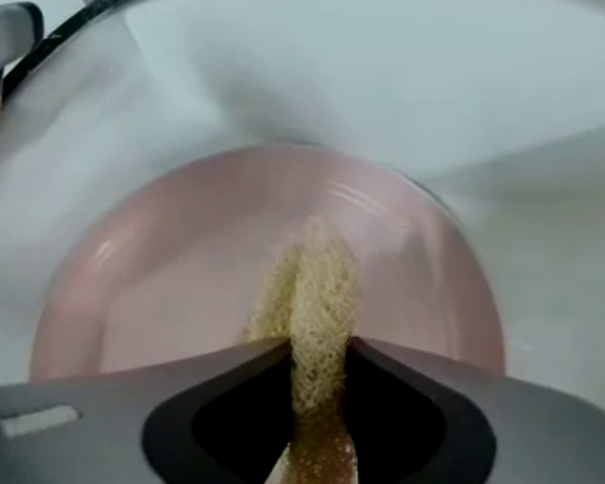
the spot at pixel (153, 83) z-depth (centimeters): 20.5
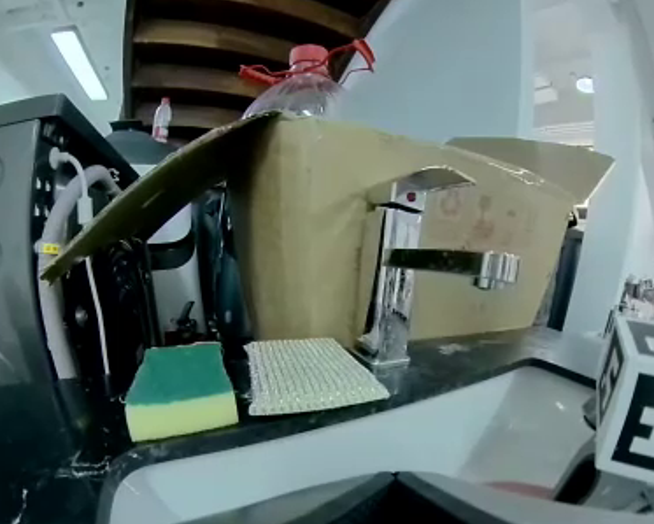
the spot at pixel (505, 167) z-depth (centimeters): 31.1
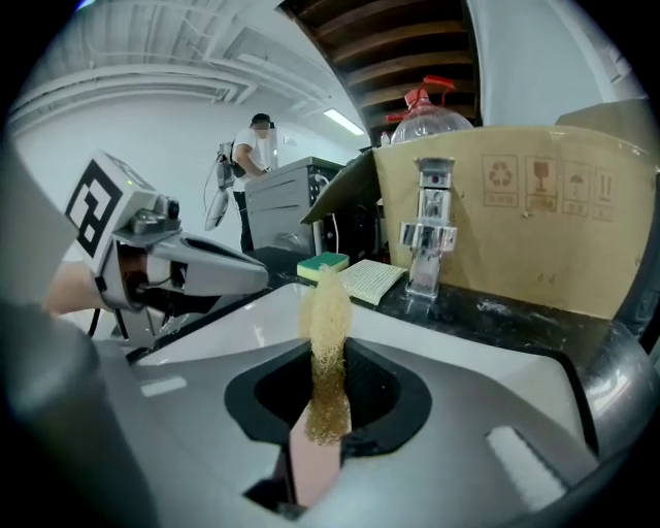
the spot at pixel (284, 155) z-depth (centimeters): 212.7
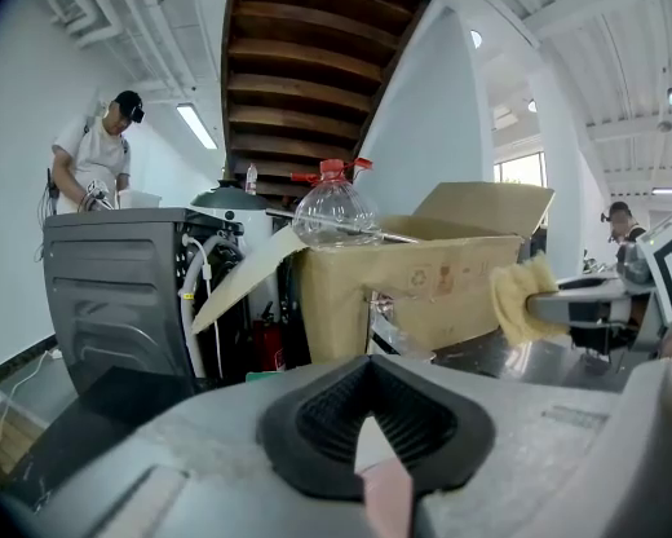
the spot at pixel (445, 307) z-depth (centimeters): 37.0
